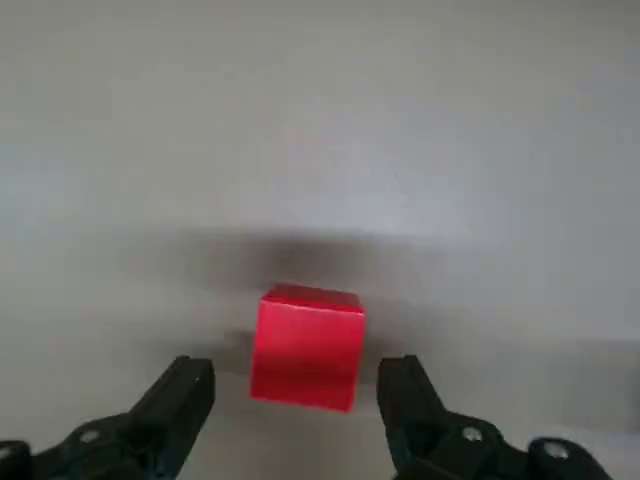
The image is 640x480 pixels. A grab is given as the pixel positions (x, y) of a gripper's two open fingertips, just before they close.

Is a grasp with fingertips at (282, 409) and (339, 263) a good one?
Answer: Yes

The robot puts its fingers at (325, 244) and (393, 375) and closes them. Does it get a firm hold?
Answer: No

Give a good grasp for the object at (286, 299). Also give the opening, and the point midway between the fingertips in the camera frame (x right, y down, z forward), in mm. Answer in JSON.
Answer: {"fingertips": [[244, 328], [377, 346]], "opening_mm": 71, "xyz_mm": [-7, 50, 205]}

